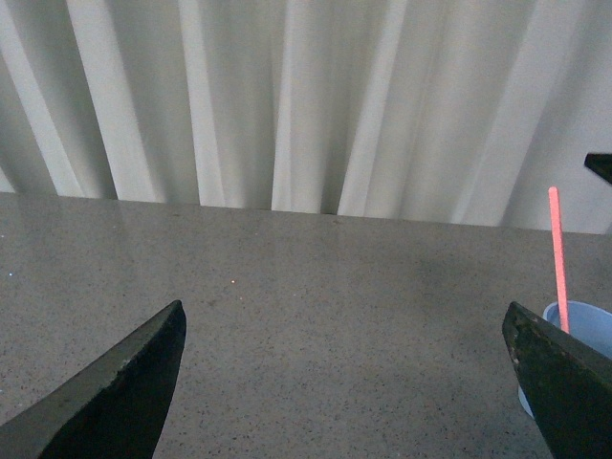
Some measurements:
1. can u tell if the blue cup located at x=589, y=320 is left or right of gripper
right
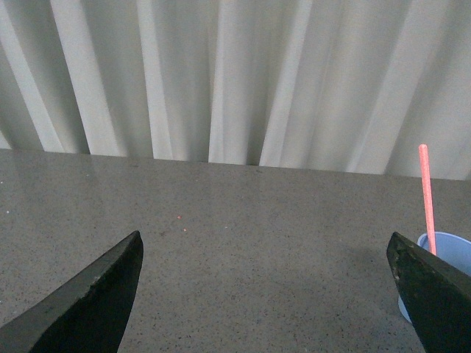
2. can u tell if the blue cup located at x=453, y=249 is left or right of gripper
right
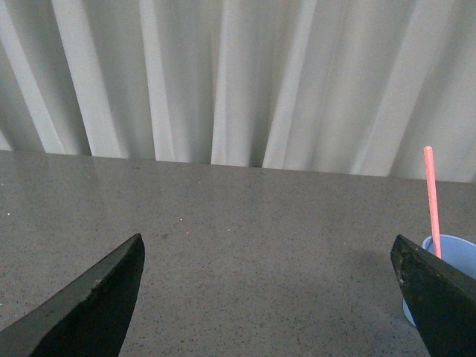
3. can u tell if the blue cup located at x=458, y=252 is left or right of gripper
right
